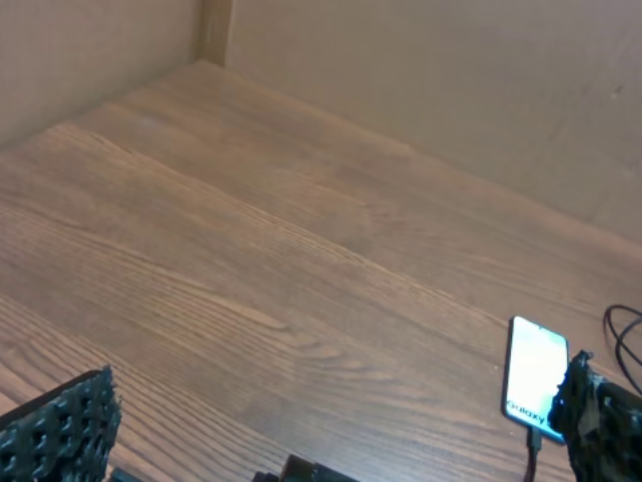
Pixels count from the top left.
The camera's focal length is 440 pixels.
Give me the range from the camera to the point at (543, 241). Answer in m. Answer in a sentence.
Seen from the camera, the point at (543, 241) lies at a depth of 0.745 m.
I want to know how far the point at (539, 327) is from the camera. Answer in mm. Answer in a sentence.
Seen from the camera, the point at (539, 327) lies at a depth of 575 mm.
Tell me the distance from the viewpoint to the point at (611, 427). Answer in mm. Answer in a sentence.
The estimated depth of the point at (611, 427) from the camera is 75 mm.
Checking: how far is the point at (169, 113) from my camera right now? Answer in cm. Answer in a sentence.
The distance between the lens and the point at (169, 113) is 75.7 cm.
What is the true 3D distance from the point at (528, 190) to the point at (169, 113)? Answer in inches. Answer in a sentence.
The point at (528, 190) and the point at (169, 113) are 27.1 in apart.
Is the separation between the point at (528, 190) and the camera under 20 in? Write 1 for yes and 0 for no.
0
